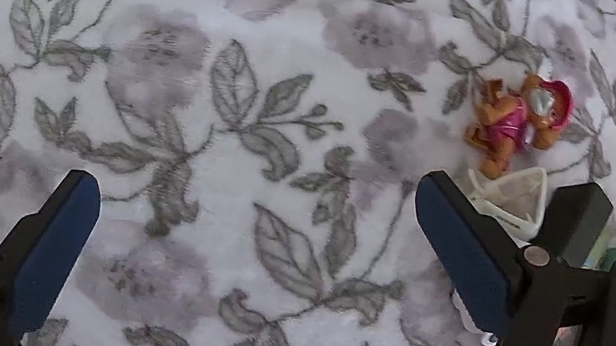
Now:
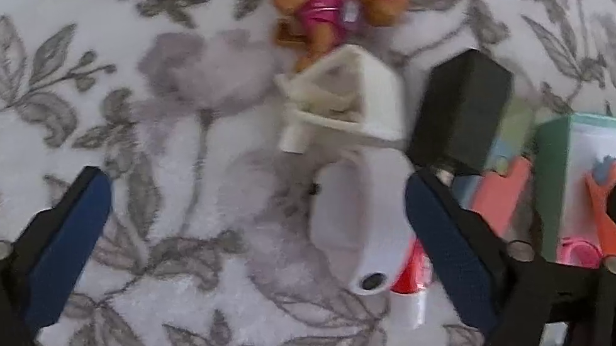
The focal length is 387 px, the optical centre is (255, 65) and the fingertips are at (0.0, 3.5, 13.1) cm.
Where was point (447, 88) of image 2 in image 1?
[571, 208]
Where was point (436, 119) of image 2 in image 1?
[556, 232]
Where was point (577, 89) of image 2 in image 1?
out of view
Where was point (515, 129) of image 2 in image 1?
[597, 249]
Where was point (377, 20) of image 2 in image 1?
[540, 144]
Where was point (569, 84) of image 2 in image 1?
out of view
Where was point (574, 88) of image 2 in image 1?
out of view
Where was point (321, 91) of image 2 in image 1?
[498, 191]
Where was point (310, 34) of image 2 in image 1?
[496, 143]
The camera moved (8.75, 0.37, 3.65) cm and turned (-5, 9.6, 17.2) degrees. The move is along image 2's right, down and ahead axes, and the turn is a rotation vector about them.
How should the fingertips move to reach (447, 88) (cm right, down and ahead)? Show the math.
In image 1: (571, 208)
Lens distortion: too large to triangulate
Depth by eye ≈ 16.2 cm
Right of the camera ≈ 8.8 cm
Down from the camera ≈ 1.1 cm
From the fingertips = (right, down, depth) - fingertips = (8.8, 1.1, 16.2) - (0.0, 3.5, 13.1) = (8.8, -2.4, 3.1) cm
Between the fingers? no
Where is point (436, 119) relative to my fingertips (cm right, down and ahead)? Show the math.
In image 1: (556, 232)
Lens distortion: too large to triangulate
Depth by eye ≈ 16.0 cm
Right of the camera ≈ 8.2 cm
Down from the camera ≈ 2.5 cm
From the fingertips = (right, down, depth) - fingertips = (8.2, 2.5, 16.0) - (0.0, 3.5, 13.1) = (8.2, -1.0, 2.9) cm
Between the fingers? no
